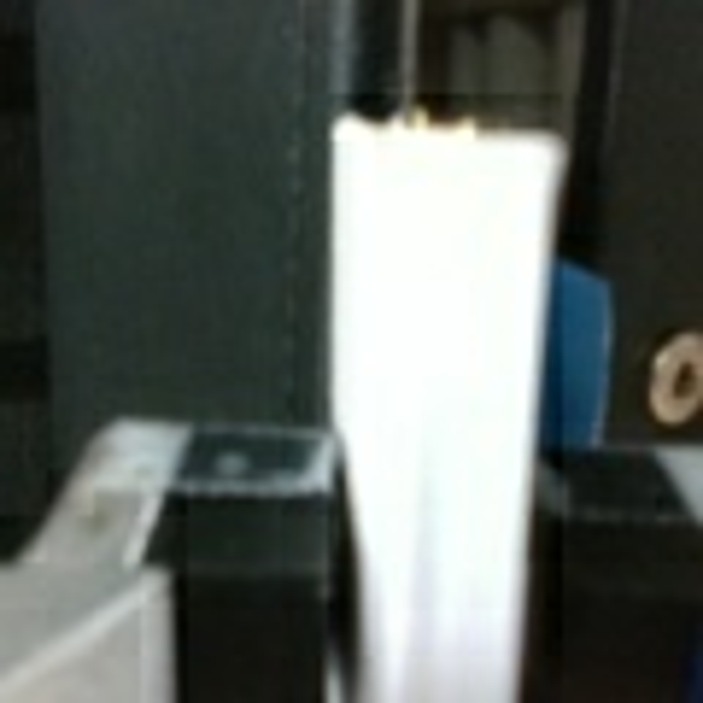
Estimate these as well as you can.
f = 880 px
more distant of pixel (x=43, y=489) / pixel (x=307, y=225)	Pixel (x=43, y=489)
pixel (x=55, y=413) depth (from camera)	23.1 cm
nearest pick (pixel (x=43, y=342), pixel (x=213, y=38))	Pixel (x=213, y=38)
pixel (x=284, y=342) z-depth	12.2 cm
camera depth of pixel (x=2, y=301)	35.9 cm
